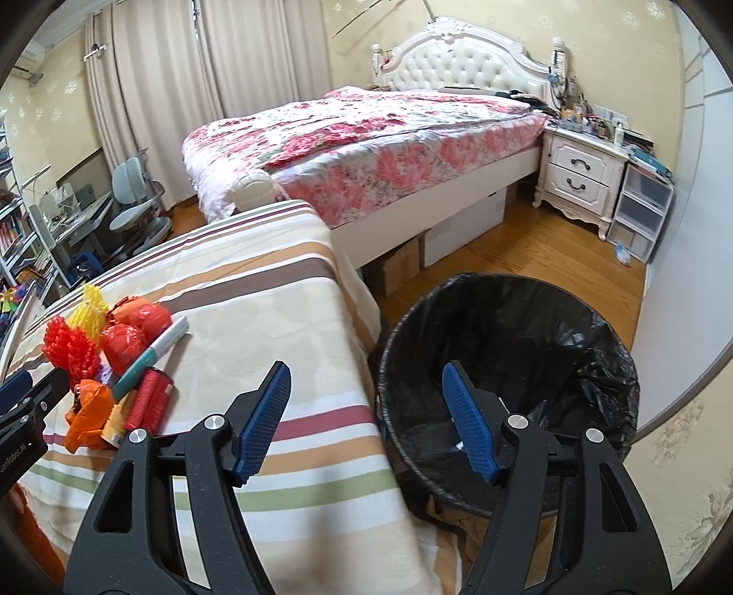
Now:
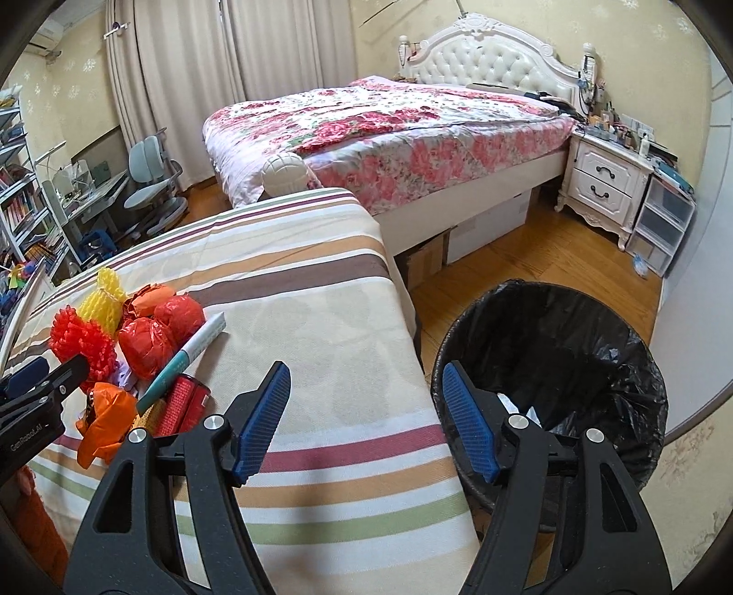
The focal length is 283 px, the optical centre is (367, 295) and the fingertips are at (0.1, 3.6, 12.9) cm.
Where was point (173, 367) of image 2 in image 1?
[142, 361]
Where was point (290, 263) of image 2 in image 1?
[247, 271]
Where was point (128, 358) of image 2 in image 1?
[109, 358]
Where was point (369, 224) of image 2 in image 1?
[319, 231]
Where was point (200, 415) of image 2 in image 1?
[166, 402]
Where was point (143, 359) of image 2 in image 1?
[120, 358]
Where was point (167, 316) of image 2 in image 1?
[140, 321]
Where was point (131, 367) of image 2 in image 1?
[111, 366]
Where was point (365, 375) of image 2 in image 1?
[299, 362]
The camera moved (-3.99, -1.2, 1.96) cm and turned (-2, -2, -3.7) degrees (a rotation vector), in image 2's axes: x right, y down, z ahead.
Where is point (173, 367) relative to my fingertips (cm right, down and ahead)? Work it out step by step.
Same point in image 1: (142, 361)
Lens distortion: large, but it has little effect on this depth
Without the rotation = (142, 361) rotated by (2, 2, 3.7) degrees = (156, 335)
Parallax in y = 335 - 367 = -32 px
Pixels from centre = 335 - 295 = 40 px
Depth = (focal length * move down - pixels from centre * move ahead) / parallax = (283 * (-1.2) - 40 * 1.96) / (-32) = (-339.6 - 78.4) / (-32) = -418 / (-32) = 13.1 cm
Right of the camera ~ -11.2 cm
Down from the camera ~ 4.2 cm
Offset = (right, down, depth) - fingertips = (-11.2, 4.2, 13.1) - (0.1, 3.6, 12.9) = (-11.3, 0.6, 0.2) cm
Between the fingers? no
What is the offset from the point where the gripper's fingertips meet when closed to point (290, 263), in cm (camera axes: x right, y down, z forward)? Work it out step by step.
Same point in image 1: (247, 271)
Lens distortion: too large to triangulate
Estimated depth ~ 24.5 cm
Right of the camera ~ -6.9 cm
Down from the camera ~ -2.9 cm
Offset = (right, down, depth) - fingertips = (-6.9, -2.9, 24.5) - (0.1, 3.6, 12.9) = (-7.0, -6.5, 11.6) cm
Between the fingers? no
